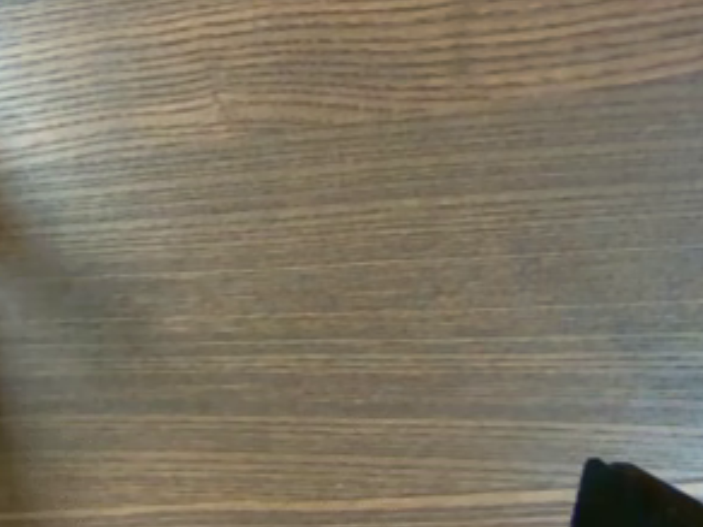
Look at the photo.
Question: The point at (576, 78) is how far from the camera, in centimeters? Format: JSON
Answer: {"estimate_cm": 23.2}

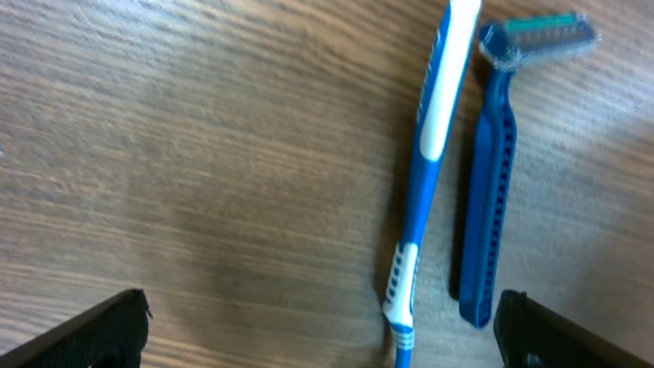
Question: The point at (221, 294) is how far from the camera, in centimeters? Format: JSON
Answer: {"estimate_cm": 13.9}

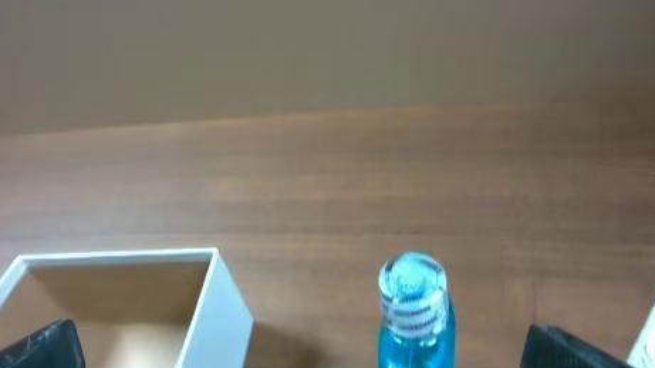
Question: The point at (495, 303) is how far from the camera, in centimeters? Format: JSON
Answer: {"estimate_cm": 38.9}

